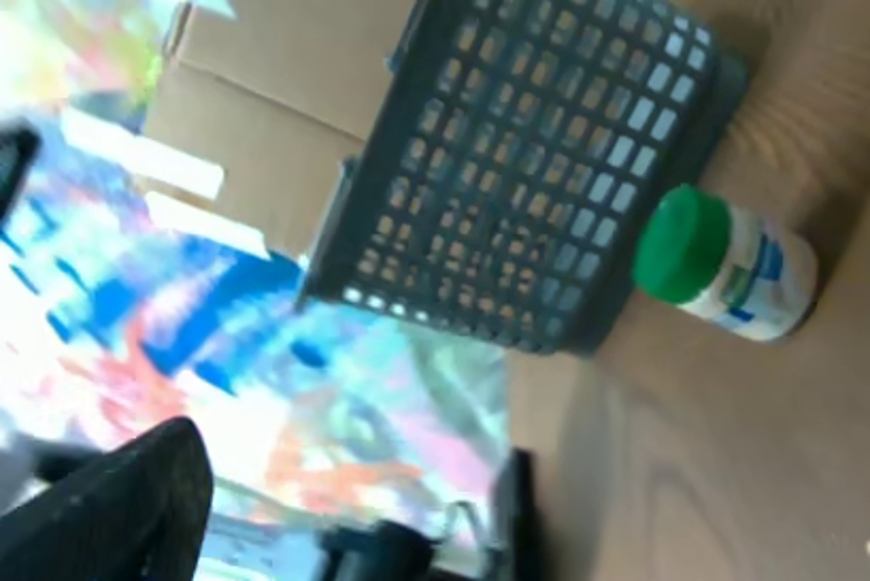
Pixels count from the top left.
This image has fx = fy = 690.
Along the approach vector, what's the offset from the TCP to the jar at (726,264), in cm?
24.5 centimetres from the fingertips.
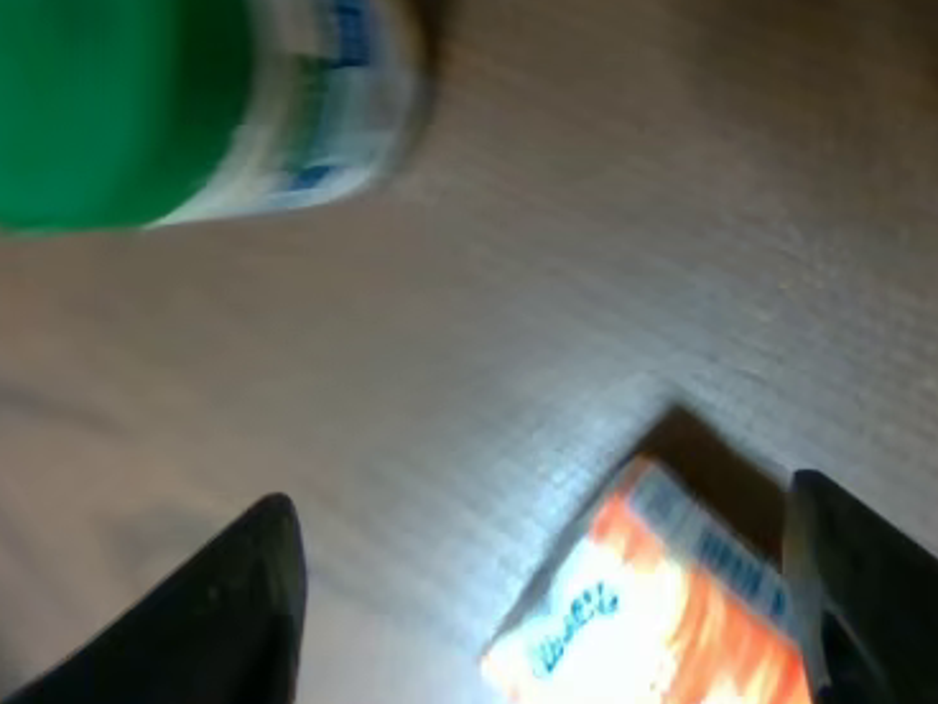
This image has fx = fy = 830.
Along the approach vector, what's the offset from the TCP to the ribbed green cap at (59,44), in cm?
5.1 centimetres from the fingertips.
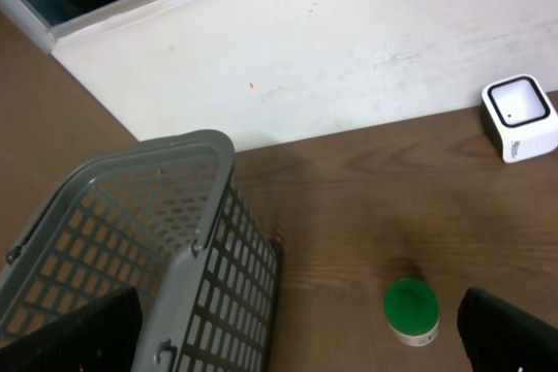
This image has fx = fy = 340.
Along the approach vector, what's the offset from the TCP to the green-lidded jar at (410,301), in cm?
24.0 centimetres from the fingertips.
